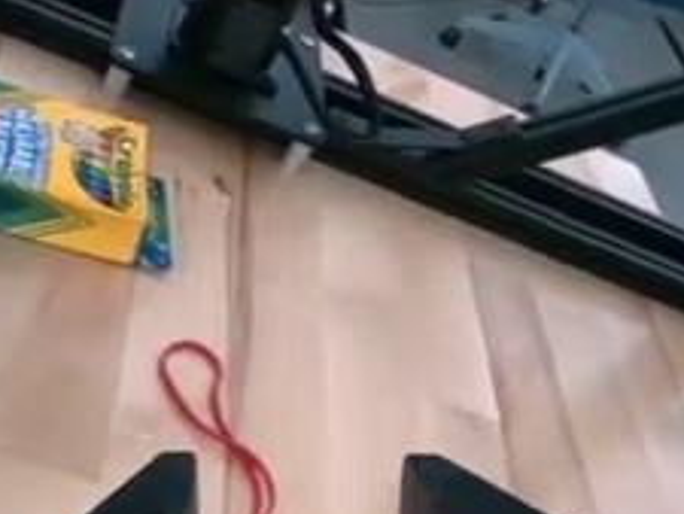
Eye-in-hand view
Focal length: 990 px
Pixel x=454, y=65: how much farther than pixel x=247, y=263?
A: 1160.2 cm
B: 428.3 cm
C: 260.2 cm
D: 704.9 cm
C
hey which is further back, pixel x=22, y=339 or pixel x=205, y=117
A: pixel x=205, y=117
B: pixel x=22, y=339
A
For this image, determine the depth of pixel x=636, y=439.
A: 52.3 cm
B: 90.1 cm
A
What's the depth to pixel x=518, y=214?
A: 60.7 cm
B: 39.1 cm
A
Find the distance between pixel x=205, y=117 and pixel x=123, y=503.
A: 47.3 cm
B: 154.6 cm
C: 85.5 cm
A
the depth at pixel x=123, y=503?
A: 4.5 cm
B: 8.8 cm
B
